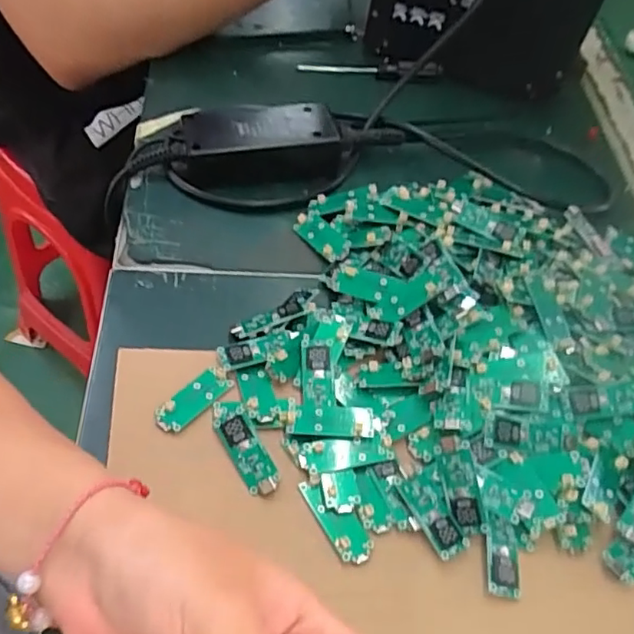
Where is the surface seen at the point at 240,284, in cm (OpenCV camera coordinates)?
(-5.4, -1.8, 40.6)

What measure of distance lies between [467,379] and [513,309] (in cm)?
5.8

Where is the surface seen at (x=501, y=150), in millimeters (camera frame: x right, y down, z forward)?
(148, -128, 525)

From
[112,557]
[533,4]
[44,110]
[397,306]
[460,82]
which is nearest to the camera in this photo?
[112,557]

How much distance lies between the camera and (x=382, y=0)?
1.841 feet

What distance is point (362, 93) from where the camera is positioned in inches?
22.56

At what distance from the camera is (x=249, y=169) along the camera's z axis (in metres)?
0.461

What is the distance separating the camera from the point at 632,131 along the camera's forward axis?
1.870 feet

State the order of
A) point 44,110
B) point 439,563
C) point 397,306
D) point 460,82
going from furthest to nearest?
1. point 44,110
2. point 460,82
3. point 397,306
4. point 439,563

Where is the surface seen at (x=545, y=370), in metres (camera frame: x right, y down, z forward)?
(0.127, 0.034, 0.343)

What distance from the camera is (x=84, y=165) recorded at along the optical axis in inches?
29.28

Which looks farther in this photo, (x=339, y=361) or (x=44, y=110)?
(x=44, y=110)

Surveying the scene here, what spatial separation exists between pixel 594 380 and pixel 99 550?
0.292 m

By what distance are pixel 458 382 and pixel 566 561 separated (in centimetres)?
11.0

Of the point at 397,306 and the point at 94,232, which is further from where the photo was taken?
the point at 94,232

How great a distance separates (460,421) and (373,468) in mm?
53

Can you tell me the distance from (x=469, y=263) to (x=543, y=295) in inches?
1.92

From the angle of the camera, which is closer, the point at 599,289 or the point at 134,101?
the point at 599,289

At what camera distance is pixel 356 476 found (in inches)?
12.41

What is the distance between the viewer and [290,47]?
0.592 metres

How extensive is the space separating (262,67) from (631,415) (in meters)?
0.425

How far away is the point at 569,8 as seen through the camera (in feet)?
1.698

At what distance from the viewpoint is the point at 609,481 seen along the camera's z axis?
32.7 centimetres
